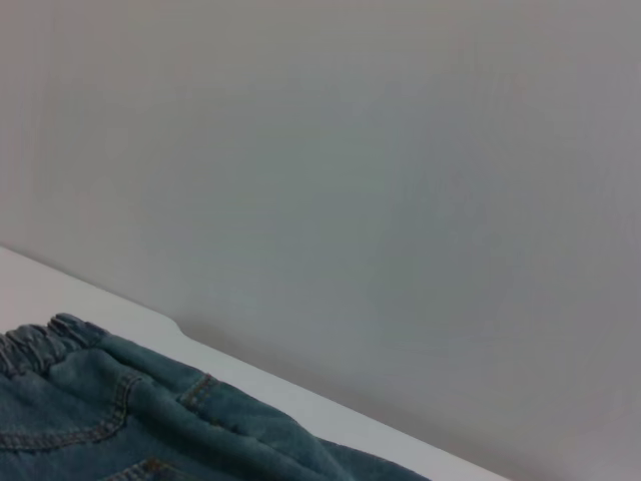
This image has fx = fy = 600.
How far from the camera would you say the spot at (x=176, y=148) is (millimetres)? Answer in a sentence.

From the lens, the spot at (x=176, y=148) is about 552 millimetres away.

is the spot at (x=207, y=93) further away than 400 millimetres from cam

Yes.

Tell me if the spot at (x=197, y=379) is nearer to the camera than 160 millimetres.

No.

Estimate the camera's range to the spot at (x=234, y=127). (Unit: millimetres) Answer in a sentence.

From the lens, the spot at (x=234, y=127) is about 518 millimetres away.

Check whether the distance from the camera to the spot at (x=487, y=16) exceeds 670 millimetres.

No.

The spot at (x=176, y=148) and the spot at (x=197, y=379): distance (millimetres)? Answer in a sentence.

The spot at (x=197, y=379) lies at a distance from the spot at (x=176, y=148) of about 248 millimetres.

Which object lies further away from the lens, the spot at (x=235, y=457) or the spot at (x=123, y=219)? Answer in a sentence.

Of the two, the spot at (x=235, y=457) and the spot at (x=123, y=219), the farther is the spot at (x=123, y=219).

